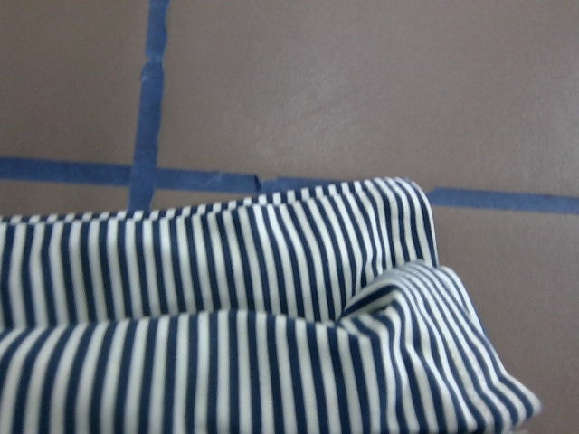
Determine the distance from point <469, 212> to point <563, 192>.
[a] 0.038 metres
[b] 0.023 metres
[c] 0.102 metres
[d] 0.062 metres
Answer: d
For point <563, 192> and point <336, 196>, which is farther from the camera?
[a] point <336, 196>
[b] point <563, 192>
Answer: b
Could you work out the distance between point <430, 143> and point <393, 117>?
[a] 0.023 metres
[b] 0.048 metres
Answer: a
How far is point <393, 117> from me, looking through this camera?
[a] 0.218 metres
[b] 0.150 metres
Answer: a
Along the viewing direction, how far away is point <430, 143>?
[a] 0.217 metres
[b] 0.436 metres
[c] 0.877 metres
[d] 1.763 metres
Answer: a
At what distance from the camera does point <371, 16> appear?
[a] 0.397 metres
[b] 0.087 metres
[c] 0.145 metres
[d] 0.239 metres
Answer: d
